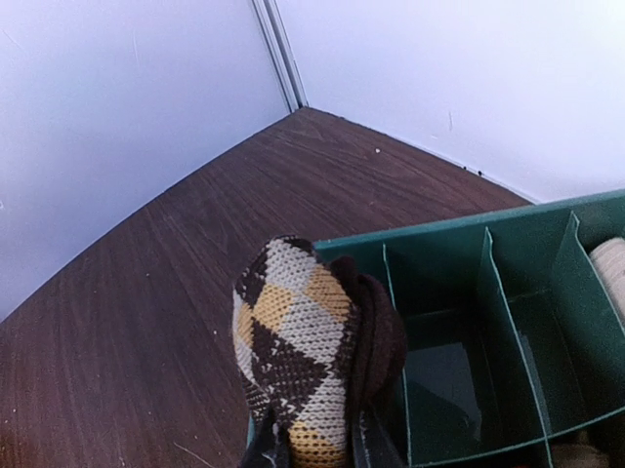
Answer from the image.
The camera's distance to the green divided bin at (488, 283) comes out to 17.4 cm.
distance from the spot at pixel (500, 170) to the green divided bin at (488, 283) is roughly 18.2 cm
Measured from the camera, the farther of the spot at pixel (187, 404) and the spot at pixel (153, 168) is the spot at pixel (153, 168).
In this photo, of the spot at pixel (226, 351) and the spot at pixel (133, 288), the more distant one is the spot at pixel (133, 288).
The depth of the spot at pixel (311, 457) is 6.2 cm.
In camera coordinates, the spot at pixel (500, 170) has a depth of 30.2 cm.
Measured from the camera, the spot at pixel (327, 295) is 8.5 cm away.
